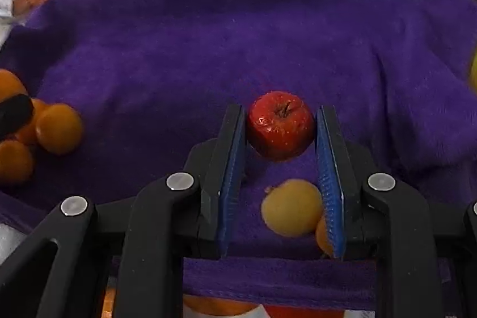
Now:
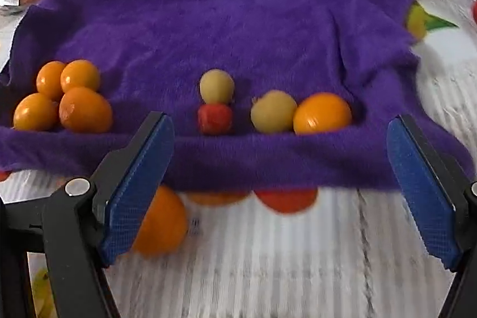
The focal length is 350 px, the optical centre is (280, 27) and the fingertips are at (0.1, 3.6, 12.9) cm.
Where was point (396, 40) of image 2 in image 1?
[468, 116]
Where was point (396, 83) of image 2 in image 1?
[465, 186]
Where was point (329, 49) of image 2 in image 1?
[372, 107]
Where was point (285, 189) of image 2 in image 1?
[301, 307]
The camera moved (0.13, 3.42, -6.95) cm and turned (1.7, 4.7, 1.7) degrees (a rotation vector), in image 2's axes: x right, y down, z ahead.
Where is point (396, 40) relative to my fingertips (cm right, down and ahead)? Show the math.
Match in image 1: (468, 116)
Lens distortion: too large to triangulate
Estimated depth ≈ 21.2 cm
Right of the camera ≈ 7.3 cm
Down from the camera ≈ 0.8 cm
Offset = (right, down, depth) - fingertips = (7.3, 0.8, 21.2) - (0.1, 3.6, 12.9) = (7.2, -2.8, 8.3) cm
If I closed now, would that point be between the fingertips? no
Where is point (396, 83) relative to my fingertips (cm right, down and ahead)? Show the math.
Match in image 1: (465, 186)
Lens distortion: too large to triangulate
Estimated depth ≈ 19.0 cm
Right of the camera ≈ 6.6 cm
Down from the camera ≈ 3.2 cm
Offset = (right, down, depth) - fingertips = (6.6, 3.2, 19.0) - (0.1, 3.6, 12.9) = (6.5, -0.4, 6.1) cm
If I closed now, would that point be between the fingertips? no
